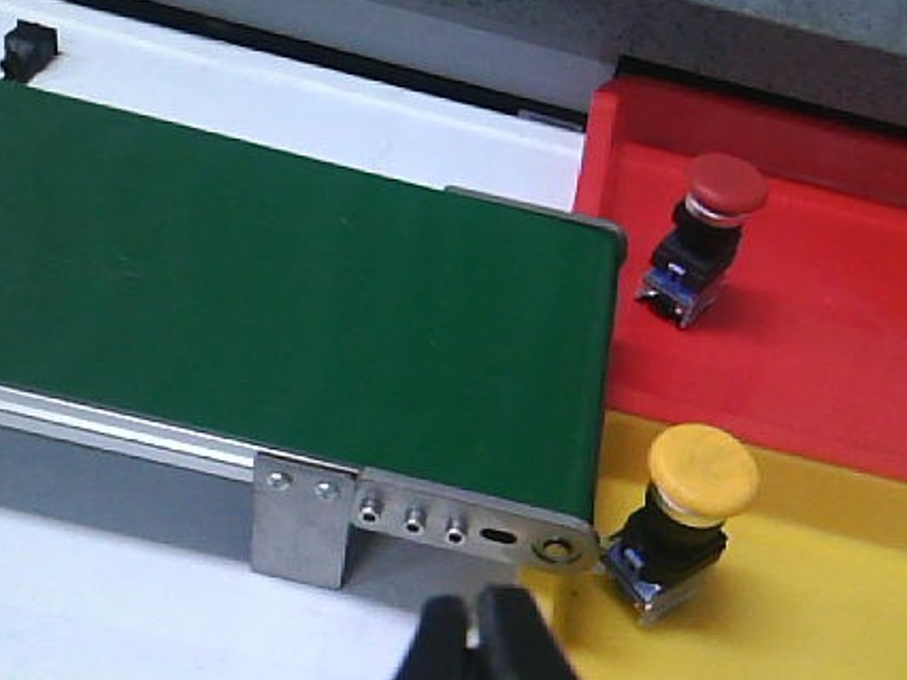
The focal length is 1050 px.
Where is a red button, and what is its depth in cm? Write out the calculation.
Pixel: (727, 184)
Edges: (688, 185), (765, 185)
Apparent size = 765 - 688 = 77 px
Real size ≈ 3.5 cm
Depth = focal length * real size / apparent size = 1050 * 3.5 / 77 = 47.7 cm
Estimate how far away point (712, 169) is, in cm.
46.3
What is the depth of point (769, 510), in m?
0.434
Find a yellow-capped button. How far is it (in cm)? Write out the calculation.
Pixel: (703, 472)
Edges: (682, 424), (725, 520)
Apparent size = sqrt((725 - 682)^2 + (520 - 424)^2) = 105 px
Real size ≈ 3.6 cm
Depth = focal length * real size / apparent size = 1050 * 3.6 / 105 = 36.0 cm
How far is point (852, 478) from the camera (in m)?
0.422
